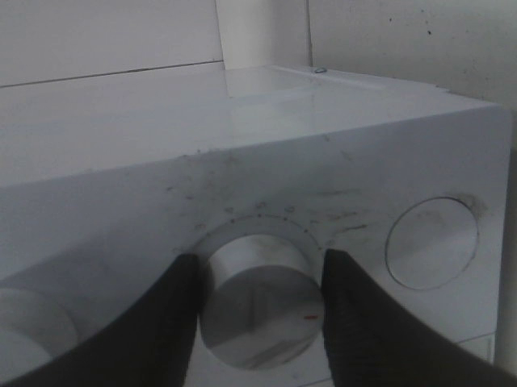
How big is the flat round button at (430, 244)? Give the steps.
True size: about 3.5 cm
Opposite edges: (395, 280), (467, 208)
Size in the image = sqrt((467 - 395)^2 + (280 - 208)^2) = 102 px
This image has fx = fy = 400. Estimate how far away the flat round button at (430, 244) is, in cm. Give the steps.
Depth = focal length * true size / size in the image = 400 * 3.5 / 102 = 13.7 cm
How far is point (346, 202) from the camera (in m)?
0.130
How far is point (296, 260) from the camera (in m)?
0.115
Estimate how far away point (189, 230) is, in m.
0.122
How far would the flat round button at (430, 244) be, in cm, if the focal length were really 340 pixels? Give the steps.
Depth = focal length * true size / size in the image = 340 * 3.5 / 102 = 11.7 cm
